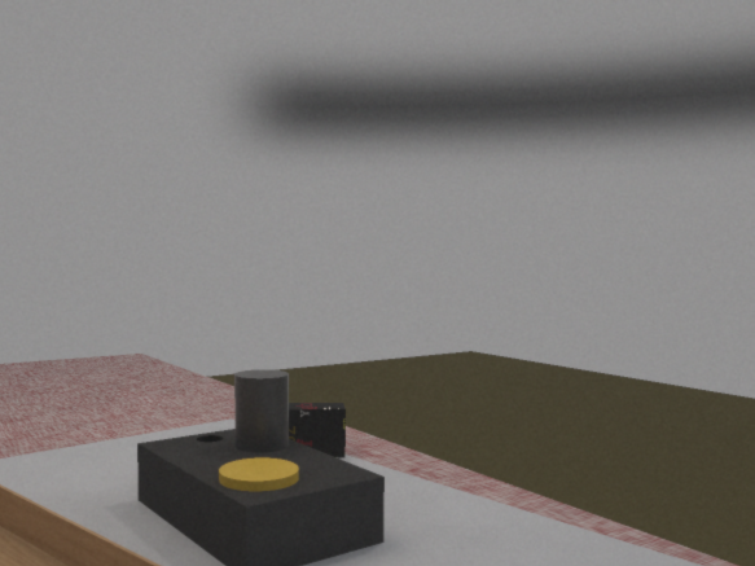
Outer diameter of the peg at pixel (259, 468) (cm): 5.1
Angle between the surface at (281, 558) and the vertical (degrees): 0
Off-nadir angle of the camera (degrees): 87
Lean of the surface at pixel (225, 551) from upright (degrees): 0
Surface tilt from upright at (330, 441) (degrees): 0
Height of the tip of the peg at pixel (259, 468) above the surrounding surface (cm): 0.6
